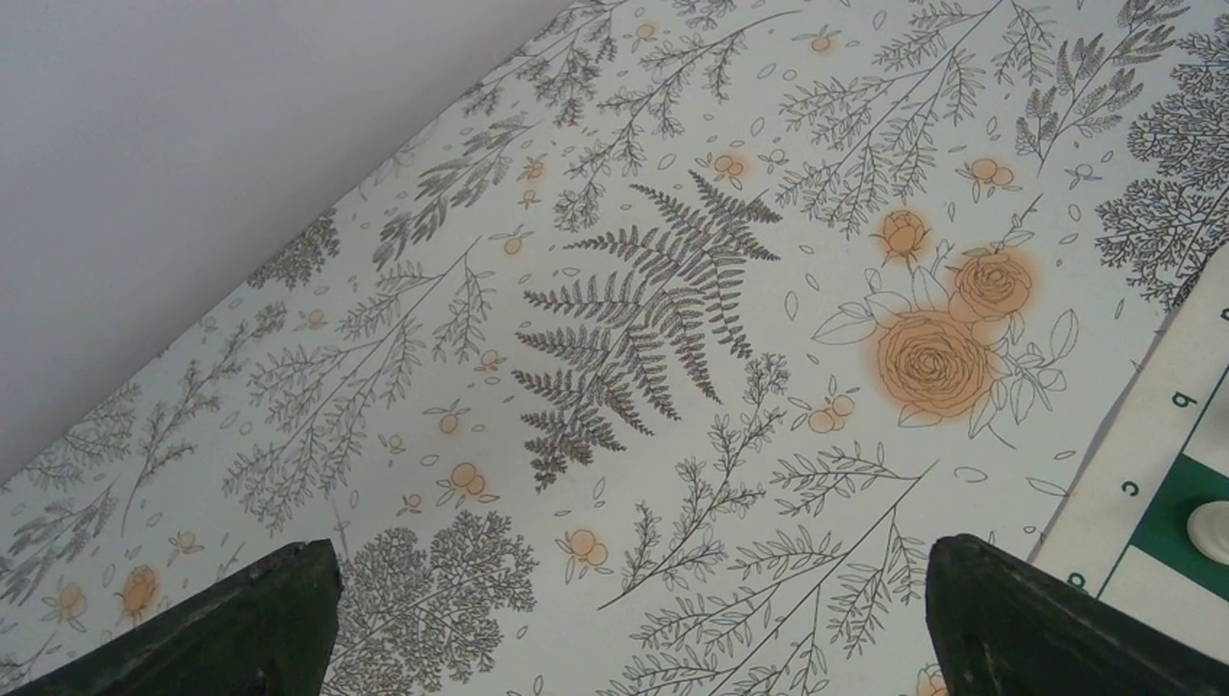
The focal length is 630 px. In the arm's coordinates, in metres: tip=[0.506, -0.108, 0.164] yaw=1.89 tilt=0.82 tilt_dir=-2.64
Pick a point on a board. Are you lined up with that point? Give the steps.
Board: pixel (1119, 550)
Spot straight below the gripper: (712, 579)
Offset right in the image ≈ 0.136 m
Offset up in the image ≈ 0.007 m
Image right, in the arm's axes = (cos(yaw), sin(yaw)) = (cos(1.89), sin(1.89)) = (-0.314, 0.949)
Image up, in the arm's axes = (-sin(yaw), cos(yaw)) = (-0.949, -0.314)
Move = offset right · image right + offset up · image up = 0.136 · (-0.314, 0.949) + 0.007 · (-0.949, -0.314) = (-0.049, 0.127) m
New position = tip + move = (0.506, -0.108) + (-0.049, 0.127) = (0.457, 0.019) m
Length of the move = √((-0.049)² + 0.127²) = 0.136 m
Lined up (within 0.02 m)? 0.136 ≥ 0.02, so no
